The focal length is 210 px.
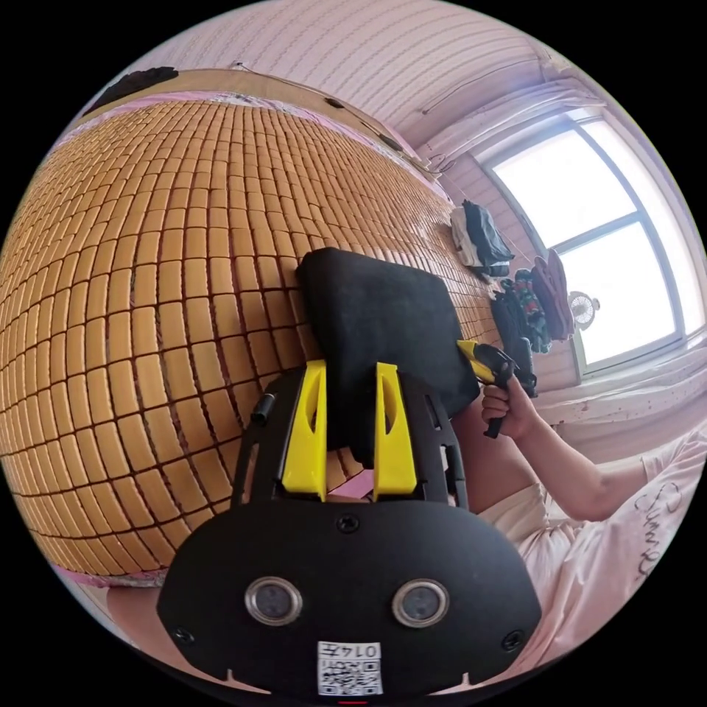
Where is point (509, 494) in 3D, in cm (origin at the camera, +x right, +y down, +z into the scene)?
(28.4, 24.5, 26.6)

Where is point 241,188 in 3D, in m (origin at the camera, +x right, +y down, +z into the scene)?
(-0.153, -0.234, 0.196)

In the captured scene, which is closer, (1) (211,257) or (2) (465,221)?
(1) (211,257)

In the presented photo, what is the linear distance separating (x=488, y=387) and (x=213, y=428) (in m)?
0.37

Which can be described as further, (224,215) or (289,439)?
(224,215)

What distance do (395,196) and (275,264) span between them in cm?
50.7

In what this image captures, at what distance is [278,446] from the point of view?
0.07 m

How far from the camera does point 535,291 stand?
60.3 centimetres

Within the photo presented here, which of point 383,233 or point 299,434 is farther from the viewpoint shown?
point 383,233

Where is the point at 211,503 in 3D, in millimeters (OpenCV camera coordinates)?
(-112, 111, 115)

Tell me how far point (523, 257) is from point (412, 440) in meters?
1.95

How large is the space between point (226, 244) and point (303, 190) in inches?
7.71

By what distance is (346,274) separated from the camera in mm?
177

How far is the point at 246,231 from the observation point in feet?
0.62

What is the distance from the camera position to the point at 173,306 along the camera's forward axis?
0.13m

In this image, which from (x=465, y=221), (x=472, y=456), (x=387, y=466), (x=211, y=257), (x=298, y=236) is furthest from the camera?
(x=465, y=221)

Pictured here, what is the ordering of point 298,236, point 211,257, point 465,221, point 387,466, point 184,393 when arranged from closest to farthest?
point 387,466 < point 184,393 < point 211,257 < point 298,236 < point 465,221

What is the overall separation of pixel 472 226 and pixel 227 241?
2.652ft

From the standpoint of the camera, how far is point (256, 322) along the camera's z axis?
0.582ft

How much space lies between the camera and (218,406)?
14.2 cm

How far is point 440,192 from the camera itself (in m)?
0.92

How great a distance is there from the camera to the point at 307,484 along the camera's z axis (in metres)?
0.06

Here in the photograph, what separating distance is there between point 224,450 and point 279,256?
0.666 ft
